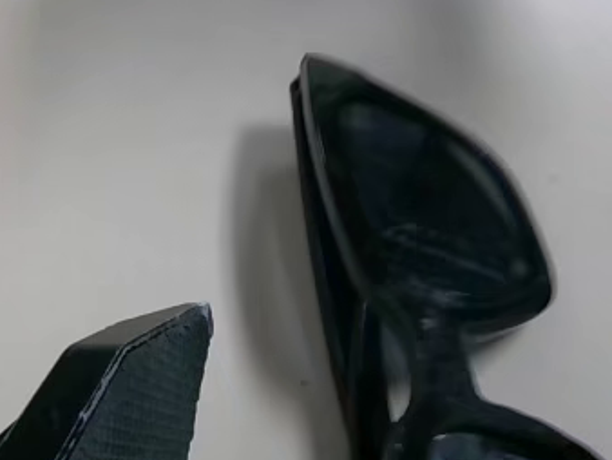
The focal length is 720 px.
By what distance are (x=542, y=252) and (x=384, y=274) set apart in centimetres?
4.0

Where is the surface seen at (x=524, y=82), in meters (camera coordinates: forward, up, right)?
(0.181, 0.038, 0.056)

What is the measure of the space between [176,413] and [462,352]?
0.156 feet

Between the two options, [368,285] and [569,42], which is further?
[569,42]

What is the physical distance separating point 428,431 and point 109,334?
4.6cm

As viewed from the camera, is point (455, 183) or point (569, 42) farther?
point (569, 42)

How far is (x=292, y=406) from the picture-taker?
12.7cm

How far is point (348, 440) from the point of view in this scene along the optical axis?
0.123 meters

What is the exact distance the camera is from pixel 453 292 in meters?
0.122

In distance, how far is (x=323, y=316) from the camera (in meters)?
0.134

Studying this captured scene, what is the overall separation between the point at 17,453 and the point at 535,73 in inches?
6.22

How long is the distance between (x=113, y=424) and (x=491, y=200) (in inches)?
3.69

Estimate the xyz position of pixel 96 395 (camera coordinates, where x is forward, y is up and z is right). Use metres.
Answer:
(0.070, -0.016, -0.020)

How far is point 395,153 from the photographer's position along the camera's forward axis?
5.54 inches

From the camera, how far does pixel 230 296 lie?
0.457 feet

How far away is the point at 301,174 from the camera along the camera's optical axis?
14.5 cm

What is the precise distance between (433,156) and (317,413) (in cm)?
5.6

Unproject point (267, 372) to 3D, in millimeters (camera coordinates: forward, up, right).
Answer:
(131, -26, -7)

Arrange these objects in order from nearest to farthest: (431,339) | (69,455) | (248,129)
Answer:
(69,455) < (431,339) < (248,129)

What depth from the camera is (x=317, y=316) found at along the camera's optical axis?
0.138 m

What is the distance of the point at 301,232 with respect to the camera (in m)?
0.149

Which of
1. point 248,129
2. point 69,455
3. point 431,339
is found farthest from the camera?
point 248,129

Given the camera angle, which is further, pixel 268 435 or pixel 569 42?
pixel 569 42
